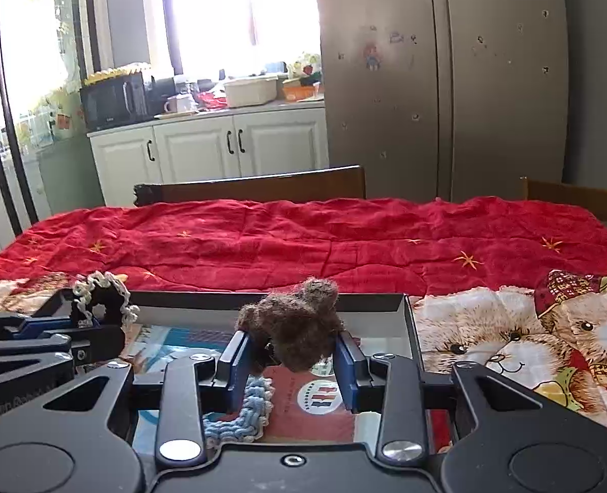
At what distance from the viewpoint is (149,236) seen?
0.48 metres

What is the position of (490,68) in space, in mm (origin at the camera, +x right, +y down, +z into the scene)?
(639, -604, 1077)

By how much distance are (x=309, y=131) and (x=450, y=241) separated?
1.35m

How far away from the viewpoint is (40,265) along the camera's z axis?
1.458ft

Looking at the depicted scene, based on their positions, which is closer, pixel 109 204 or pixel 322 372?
pixel 322 372

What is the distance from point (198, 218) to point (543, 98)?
1.25m

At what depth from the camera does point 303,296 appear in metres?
0.14

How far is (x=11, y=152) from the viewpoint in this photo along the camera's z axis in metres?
1.41

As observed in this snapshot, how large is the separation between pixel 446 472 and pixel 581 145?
4.939 feet

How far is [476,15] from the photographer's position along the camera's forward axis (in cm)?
100.1

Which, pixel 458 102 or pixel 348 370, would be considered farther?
pixel 458 102

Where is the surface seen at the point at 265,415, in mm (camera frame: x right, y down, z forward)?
(-23, 103, 214)

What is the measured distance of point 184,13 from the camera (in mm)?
1903

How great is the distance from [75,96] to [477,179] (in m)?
2.18

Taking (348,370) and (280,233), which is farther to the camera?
(280,233)

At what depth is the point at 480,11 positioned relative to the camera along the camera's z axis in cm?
99.1

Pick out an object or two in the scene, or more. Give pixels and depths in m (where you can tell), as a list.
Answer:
- shallow black-rimmed box (204,299): 0.297 m
- brown fuzzy hair tie (295,330)
- light blue knitted hair tie (239,416)

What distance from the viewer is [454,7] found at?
3.302 ft
